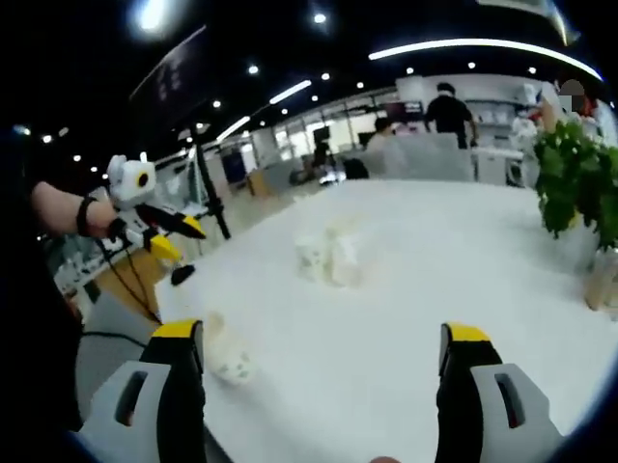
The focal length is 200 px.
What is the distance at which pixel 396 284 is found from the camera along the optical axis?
0.347m

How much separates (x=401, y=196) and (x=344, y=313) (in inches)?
25.09

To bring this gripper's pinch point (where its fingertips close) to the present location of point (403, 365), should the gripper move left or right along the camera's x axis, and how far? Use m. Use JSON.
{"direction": "right", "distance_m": 0.093}

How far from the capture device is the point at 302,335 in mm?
290

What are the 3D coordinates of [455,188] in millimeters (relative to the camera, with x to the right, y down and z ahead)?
(610, -210, 762)

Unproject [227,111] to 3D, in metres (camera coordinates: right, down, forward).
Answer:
(-2.324, -3.118, 4.093)

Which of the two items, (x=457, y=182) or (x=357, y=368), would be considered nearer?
(x=357, y=368)

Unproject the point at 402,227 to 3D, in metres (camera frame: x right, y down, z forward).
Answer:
(0.232, -0.022, 0.545)

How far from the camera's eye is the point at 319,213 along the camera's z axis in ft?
2.628

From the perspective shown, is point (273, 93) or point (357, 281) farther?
point (273, 93)

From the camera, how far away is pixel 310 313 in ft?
1.082

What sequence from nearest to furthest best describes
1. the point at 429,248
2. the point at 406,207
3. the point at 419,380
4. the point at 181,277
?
1. the point at 419,380
2. the point at 429,248
3. the point at 181,277
4. the point at 406,207

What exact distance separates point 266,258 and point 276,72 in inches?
166.76

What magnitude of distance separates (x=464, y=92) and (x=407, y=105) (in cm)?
236.4

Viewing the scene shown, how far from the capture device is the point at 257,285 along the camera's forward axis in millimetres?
440

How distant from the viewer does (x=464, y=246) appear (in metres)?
0.387

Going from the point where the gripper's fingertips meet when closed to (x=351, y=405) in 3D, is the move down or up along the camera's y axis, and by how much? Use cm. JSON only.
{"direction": "down", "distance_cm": 13.9}

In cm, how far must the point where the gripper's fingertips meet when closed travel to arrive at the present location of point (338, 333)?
17.9

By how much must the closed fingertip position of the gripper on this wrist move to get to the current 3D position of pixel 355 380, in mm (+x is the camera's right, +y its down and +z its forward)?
(33, 122, 74)

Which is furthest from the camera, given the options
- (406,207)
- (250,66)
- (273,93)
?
(273,93)

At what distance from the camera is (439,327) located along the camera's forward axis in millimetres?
235

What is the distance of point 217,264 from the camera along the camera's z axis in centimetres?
57.8

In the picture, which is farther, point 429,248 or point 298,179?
point 298,179

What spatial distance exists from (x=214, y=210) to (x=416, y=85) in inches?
203.33

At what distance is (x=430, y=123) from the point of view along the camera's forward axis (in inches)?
75.27

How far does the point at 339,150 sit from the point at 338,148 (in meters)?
0.088

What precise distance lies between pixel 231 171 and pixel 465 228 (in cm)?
575.9
